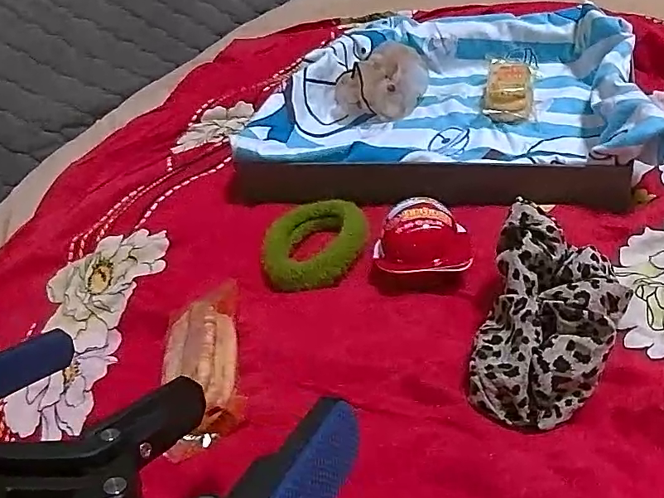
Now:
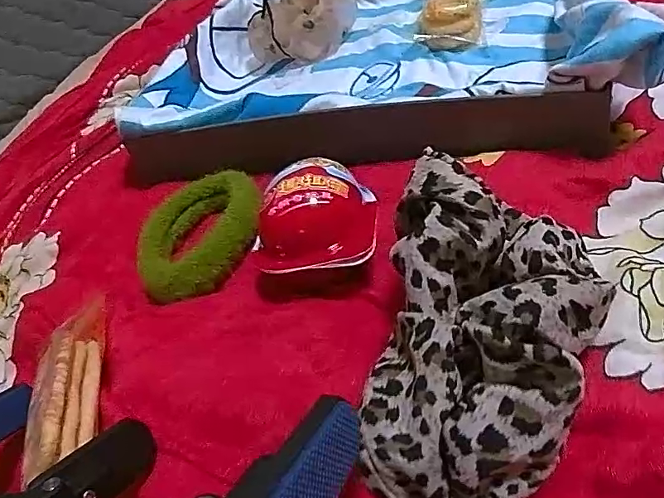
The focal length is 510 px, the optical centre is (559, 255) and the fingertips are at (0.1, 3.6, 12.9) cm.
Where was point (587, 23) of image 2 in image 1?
[617, 114]
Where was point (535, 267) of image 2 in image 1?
[585, 273]
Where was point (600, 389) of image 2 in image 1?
[620, 354]
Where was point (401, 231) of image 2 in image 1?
[503, 247]
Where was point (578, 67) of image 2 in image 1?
[611, 149]
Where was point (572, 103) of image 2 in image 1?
[606, 174]
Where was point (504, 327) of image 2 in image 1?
[568, 304]
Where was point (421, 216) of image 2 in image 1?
[517, 238]
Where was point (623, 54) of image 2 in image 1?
[643, 141]
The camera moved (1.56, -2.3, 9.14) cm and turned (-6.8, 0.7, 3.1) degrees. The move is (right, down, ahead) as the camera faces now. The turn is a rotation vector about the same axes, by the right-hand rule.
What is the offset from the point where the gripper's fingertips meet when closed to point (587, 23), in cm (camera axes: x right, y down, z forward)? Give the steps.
Same point in image 1: (617, 114)
Lens distortion: too large to triangulate
Depth by eye ≈ 23.0 cm
Right of the camera ≈ 1.4 cm
Down from the camera ≈ -11.3 cm
From the fingertips = (right, down, depth) - fingertips = (1.4, -11.3, 23.0) - (0.1, 3.6, 12.9) = (1.3, -14.9, 10.1) cm
Is that point where the fingertips would close? no
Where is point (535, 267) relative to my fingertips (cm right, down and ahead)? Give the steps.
Same point in image 1: (585, 273)
Lens distortion: small
Without the rotation = (585, 273) rotated by (6.8, -0.7, -3.1) degrees = (578, 211)
Parallax in y = 211 - 267 = -56 px
Pixels from centre = 211 - 255 = -44 px
Depth = (focal length × move down - pixels from centre × move ahead) / parallax = (510 × (-2.3) - (-44) × 9.14) / (-56) = (-1173 - (-402.16)) / (-56) = -770.84 / (-56) = 13.8 cm
Right of the camera = (x - centre x) × depth / focal length = (535 - 559) × 13.8 / 510 = -0.6 cm
Down from the camera = (y - centre y) × depth / focal length = (267 - 255) × 13.8 / 510 = 0.3 cm
From the fingertips = (right, down, depth) - fingertips = (-0.6, 0.3, 13.8) - (0.1, 3.6, 12.9) = (-0.7, -3.3, 0.9) cm
Is that point where the fingertips would close? no
